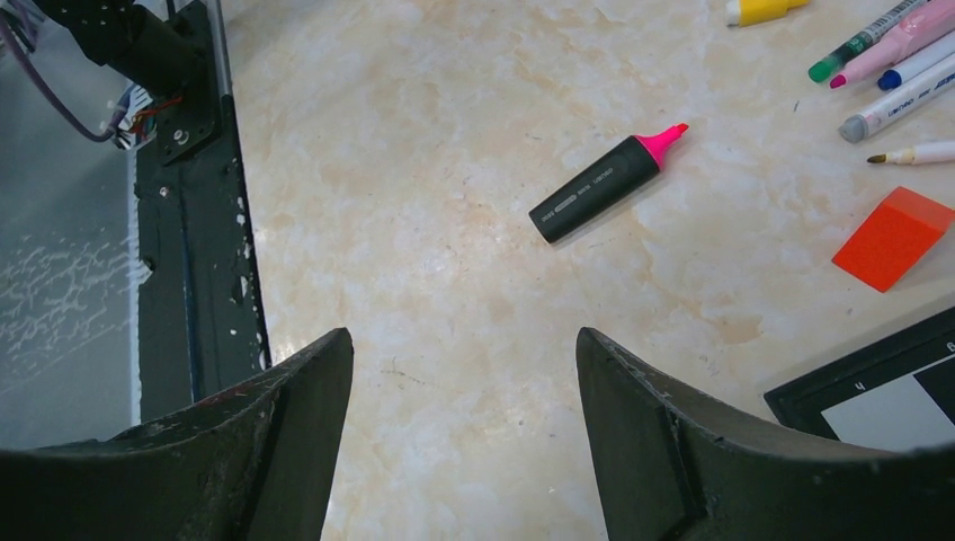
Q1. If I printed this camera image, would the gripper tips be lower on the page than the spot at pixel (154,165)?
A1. Yes.

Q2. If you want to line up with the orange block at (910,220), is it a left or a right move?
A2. Right, judging by the image.

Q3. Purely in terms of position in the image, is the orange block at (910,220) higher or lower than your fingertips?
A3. In the image, the orange block at (910,220) appears higher than the fingertips.

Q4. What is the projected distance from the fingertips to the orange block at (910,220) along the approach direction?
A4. 6.8 cm along the approach axis.

